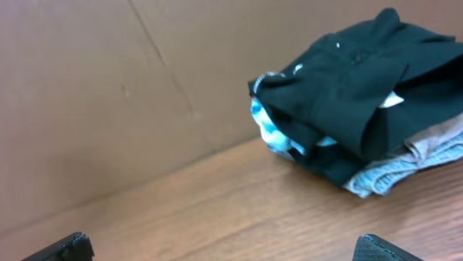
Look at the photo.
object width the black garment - 22cm
